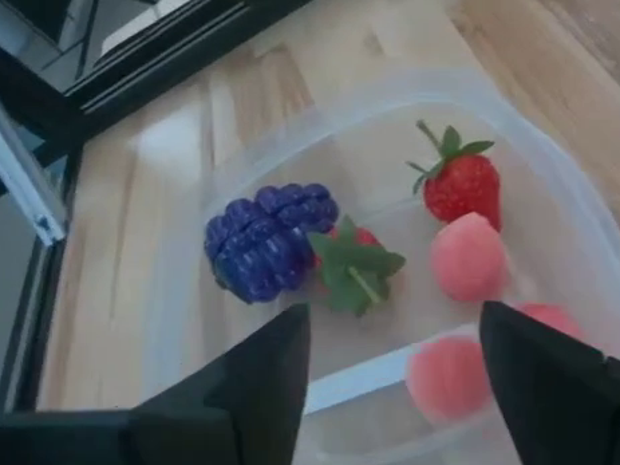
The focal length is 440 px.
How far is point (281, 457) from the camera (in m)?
0.081
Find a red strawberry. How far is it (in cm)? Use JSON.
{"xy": [462, 181], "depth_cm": 16.8}
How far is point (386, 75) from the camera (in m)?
0.265
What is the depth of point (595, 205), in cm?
17.4
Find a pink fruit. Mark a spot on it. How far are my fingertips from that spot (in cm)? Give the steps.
Where the fingertips would meet: pixel (398, 318), depth ≈ 10.9 cm
Pink fruit: pixel (468, 252), depth ≈ 15.5 cm
Forward = object depth - fingertip depth = 15.5 - 10.9 = 4.6 cm
Right of the fingertips ≈ 2.9 cm
Down from the fingertips ≈ -1.5 cm
Straight-line distance = √(forward² + right² + down²) = √(4.6² + 2.9² + (-1.5)²) = 5.6 cm
